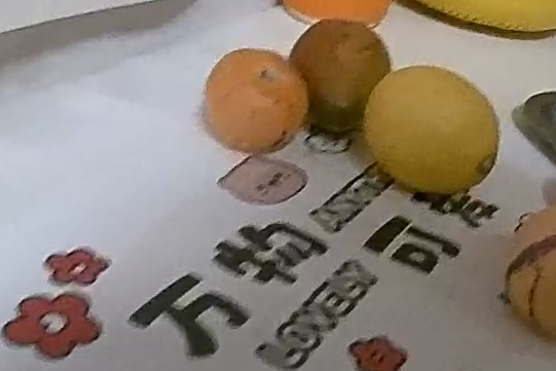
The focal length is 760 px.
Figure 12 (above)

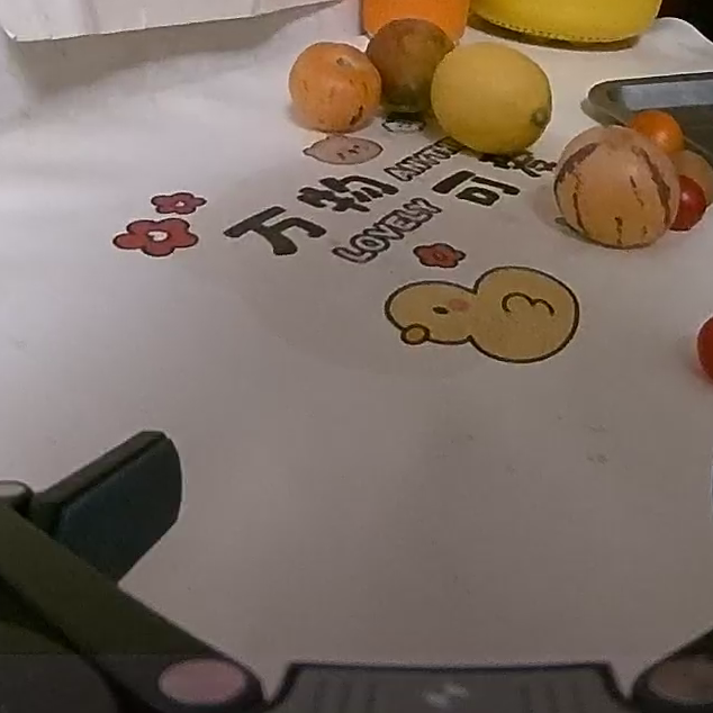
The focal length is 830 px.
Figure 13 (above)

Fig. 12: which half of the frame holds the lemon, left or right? Right
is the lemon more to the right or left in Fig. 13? Right
